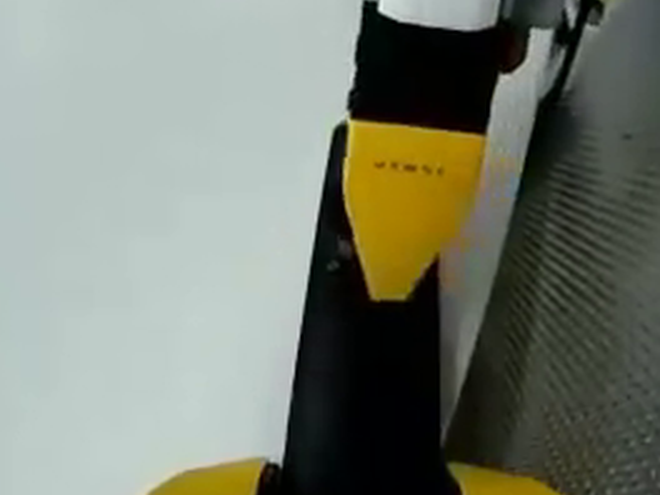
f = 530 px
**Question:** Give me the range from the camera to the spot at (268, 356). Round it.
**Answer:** approximately 15 cm

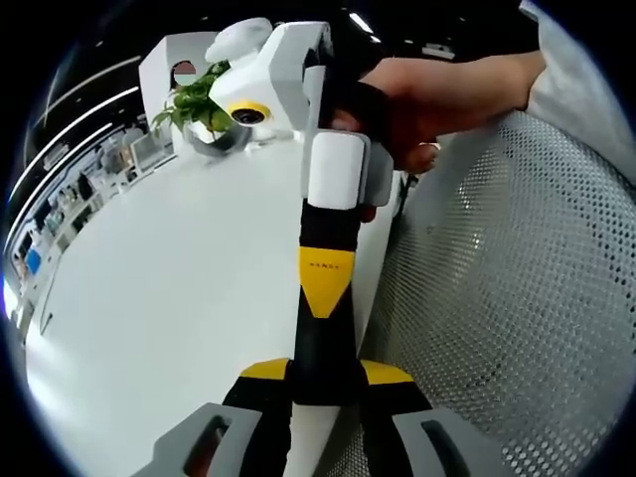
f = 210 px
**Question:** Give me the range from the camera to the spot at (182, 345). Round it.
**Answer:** approximately 13 cm

